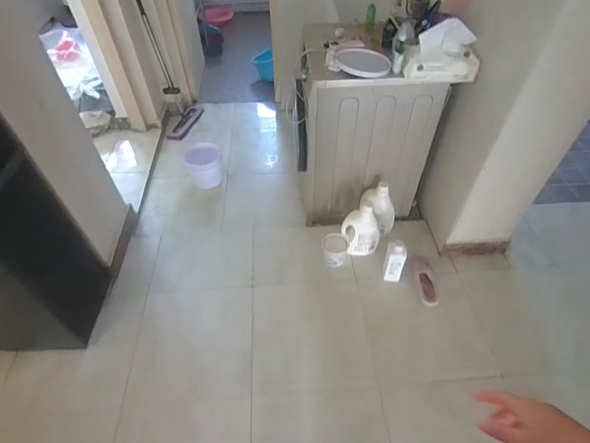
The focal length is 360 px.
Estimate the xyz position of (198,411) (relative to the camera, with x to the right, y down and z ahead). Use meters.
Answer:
(-0.375, 0.736, 1.406)

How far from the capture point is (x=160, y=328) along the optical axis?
1618 millimetres

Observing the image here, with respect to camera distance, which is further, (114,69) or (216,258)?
(114,69)

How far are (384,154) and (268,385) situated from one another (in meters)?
1.109

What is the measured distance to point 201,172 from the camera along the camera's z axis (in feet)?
7.054

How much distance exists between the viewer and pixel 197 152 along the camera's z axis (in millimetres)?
2161

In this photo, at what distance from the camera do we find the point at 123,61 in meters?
2.149

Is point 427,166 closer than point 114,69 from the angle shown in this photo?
Yes

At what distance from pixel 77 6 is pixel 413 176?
6.431 feet

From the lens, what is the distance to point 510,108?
1.208m

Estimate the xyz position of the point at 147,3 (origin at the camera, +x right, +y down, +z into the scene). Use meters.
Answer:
(-0.855, -1.264, 2.113)

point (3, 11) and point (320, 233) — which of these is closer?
point (3, 11)

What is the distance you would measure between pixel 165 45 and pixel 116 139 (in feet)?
2.381

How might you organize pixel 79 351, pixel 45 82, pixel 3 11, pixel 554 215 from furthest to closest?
pixel 554 215, pixel 79 351, pixel 45 82, pixel 3 11

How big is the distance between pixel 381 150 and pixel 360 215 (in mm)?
310

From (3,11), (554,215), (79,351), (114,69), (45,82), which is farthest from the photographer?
(114,69)

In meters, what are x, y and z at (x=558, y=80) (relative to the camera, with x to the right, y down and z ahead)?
(0.811, -0.433, 1.122)

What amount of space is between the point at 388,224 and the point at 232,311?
2.857ft

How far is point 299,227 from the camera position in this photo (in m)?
2.011

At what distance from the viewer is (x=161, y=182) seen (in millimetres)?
2202

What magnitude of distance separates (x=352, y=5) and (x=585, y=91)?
1.375 metres

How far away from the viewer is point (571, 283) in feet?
5.822

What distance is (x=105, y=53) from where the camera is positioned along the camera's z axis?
2.100m
